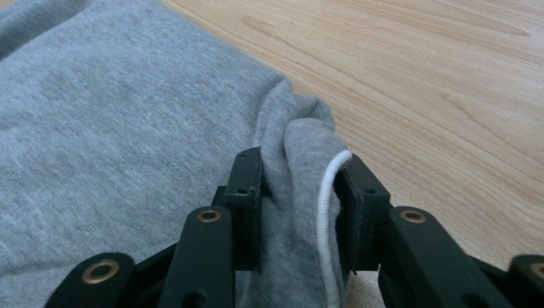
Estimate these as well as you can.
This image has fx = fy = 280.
Find the distance between pixel x=184, y=152 and the camera. (Unit: inches) Round it.
5
At what distance from the camera does pixel x=366, y=23 appear in inches? Round it.
6
I want the one farther from the camera, pixel x=363, y=286 or pixel x=80, y=51.
pixel x=80, y=51
Next, the distance between pixel x=127, y=34 and pixel x=366, y=23. (Unit: inches) Round it.
5
How far from the camera would you say pixel x=127, y=34 is in inches? Round it.
6
Checking: how far is pixel x=127, y=95 from my camera right now in inches? Round it.
5
Pixel x=497, y=140 is how far from the camera in inches? Round it.
5
